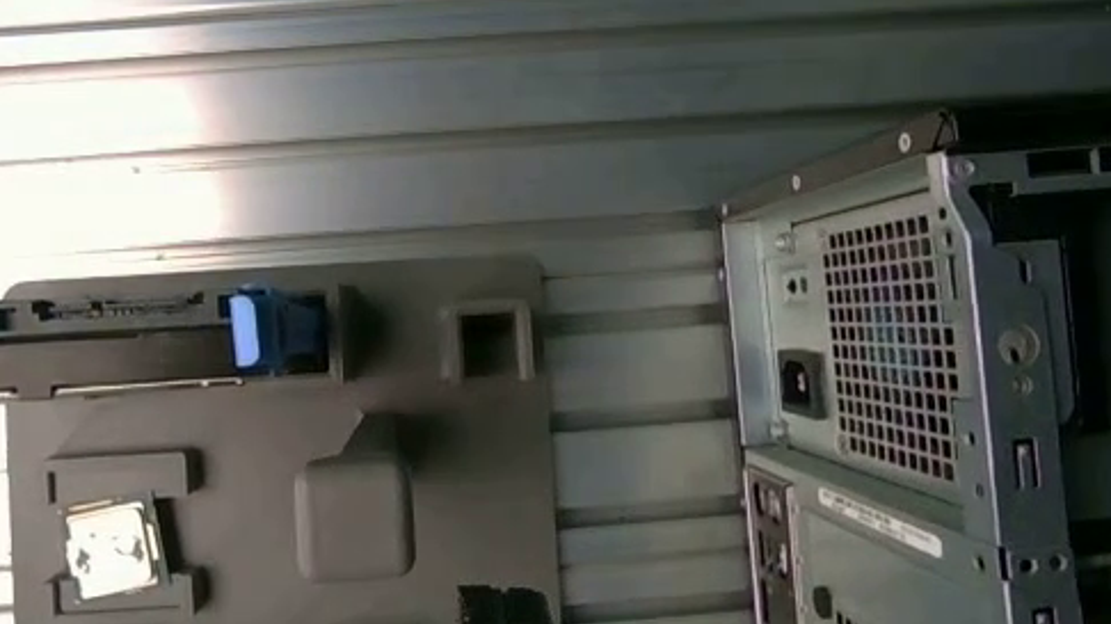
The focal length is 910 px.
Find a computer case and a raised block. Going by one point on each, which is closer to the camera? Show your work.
Computer case: at (910, 382), depth ≈ 26.1 cm
Raised block: at (355, 520), depth ≈ 22.6 cm
Depths: 22.6 < 26.1
Closer: raised block
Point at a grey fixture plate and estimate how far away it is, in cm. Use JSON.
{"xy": [236, 430], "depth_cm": 36.3}
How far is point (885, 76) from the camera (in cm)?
38.3
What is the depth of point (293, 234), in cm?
37.4
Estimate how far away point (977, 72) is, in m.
0.384
